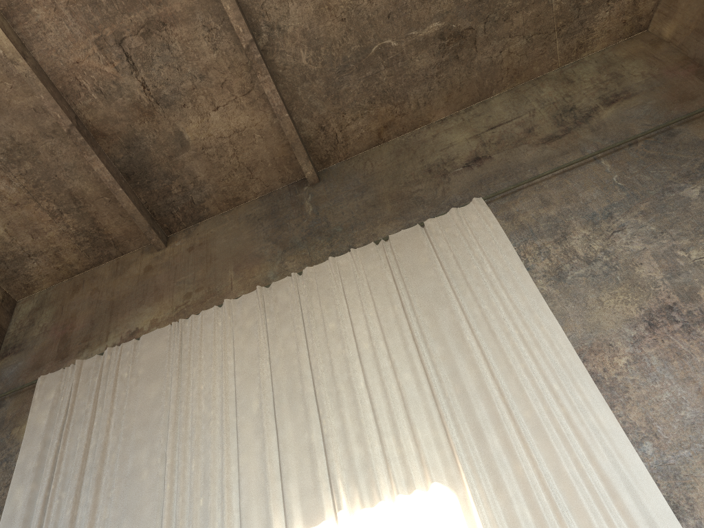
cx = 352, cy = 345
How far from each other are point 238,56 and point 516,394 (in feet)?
23.2

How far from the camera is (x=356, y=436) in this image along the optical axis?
698 centimetres

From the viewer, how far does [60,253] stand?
11673mm

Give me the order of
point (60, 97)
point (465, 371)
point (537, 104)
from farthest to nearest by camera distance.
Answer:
point (537, 104) → point (60, 97) → point (465, 371)

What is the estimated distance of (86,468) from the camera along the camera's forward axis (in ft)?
27.1

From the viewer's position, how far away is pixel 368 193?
10338 mm

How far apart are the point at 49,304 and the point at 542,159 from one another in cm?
935

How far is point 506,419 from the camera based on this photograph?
6436 millimetres

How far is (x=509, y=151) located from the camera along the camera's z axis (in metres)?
9.70

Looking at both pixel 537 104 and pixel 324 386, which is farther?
pixel 537 104

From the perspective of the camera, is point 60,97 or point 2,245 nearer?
point 60,97

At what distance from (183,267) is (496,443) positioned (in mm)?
6906

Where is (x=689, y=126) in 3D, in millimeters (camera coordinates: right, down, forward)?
(4792, -3110, 8585)

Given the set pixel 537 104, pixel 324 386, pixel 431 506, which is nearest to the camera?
pixel 431 506

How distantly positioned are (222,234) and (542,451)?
7.35 meters

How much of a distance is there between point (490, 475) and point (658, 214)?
4248mm

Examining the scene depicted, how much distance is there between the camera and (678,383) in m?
6.19

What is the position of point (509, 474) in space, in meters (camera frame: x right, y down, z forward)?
(1.57, 1.29, 6.03)

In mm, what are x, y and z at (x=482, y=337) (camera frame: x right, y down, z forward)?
(1578, -102, 7279)

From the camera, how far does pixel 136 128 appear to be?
10.3m

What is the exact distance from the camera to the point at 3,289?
39.3ft

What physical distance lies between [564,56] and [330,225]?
5145mm

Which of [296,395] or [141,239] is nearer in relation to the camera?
[296,395]
